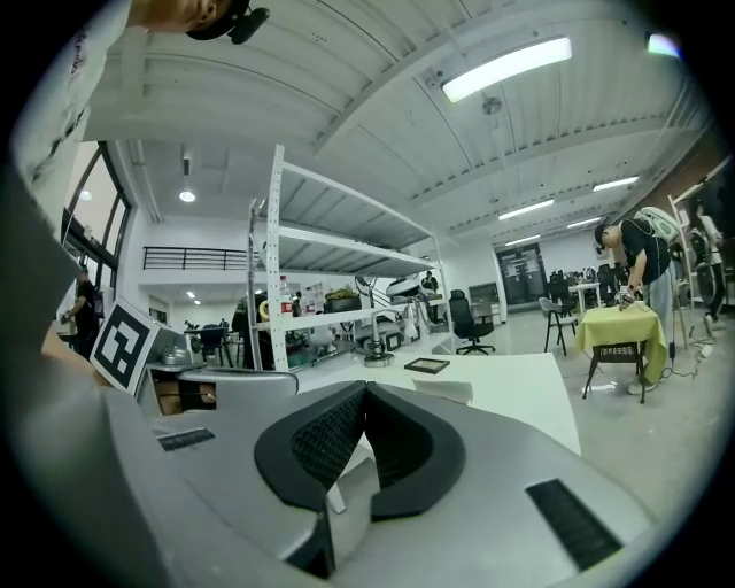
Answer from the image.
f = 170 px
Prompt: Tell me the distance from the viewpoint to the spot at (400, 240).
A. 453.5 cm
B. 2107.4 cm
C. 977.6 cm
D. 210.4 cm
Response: D. 210.4 cm

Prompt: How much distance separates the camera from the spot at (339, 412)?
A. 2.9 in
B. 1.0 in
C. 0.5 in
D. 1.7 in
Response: A. 2.9 in

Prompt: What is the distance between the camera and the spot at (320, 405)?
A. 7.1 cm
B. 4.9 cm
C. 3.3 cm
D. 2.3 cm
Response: A. 7.1 cm

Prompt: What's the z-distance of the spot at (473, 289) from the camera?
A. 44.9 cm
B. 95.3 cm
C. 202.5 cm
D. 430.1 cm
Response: D. 430.1 cm

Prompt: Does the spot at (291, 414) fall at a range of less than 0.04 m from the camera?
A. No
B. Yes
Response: A. No

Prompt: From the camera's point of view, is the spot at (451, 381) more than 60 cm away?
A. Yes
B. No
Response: B. No

